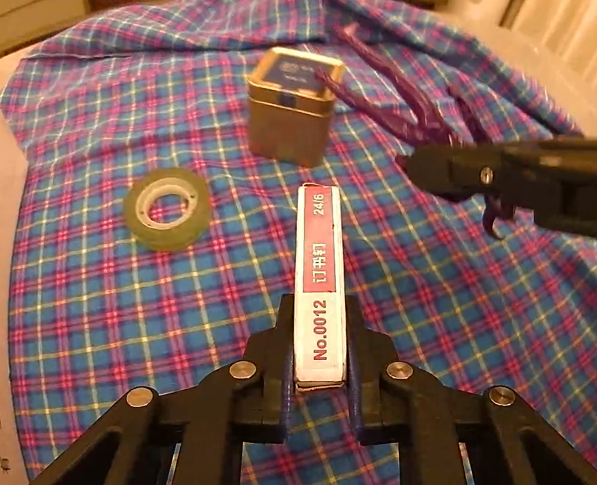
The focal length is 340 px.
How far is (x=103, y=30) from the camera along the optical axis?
0.752ft

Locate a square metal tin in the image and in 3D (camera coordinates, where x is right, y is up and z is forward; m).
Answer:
[292, 110], at (-0.003, 0.068, 0.165)

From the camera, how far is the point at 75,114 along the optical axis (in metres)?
0.204

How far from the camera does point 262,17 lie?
0.876 ft

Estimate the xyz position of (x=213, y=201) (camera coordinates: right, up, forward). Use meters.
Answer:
(-0.046, 0.022, 0.176)

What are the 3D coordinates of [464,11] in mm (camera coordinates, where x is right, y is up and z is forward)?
(829, 1152, 1255)

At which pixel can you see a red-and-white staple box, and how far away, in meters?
[319,271], 0.103 meters

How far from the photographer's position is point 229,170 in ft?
0.624

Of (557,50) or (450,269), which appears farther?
(557,50)

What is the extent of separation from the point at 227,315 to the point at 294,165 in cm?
9.7

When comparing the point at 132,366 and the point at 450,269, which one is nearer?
the point at 132,366

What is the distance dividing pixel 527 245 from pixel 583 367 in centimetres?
8.8

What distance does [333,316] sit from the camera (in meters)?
0.096

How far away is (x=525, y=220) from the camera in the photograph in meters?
0.186

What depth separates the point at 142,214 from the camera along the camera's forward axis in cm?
16.3

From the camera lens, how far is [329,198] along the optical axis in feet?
0.385

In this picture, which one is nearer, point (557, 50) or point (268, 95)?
point (268, 95)

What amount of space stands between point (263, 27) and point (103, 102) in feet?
0.530

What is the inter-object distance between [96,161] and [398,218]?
189 millimetres
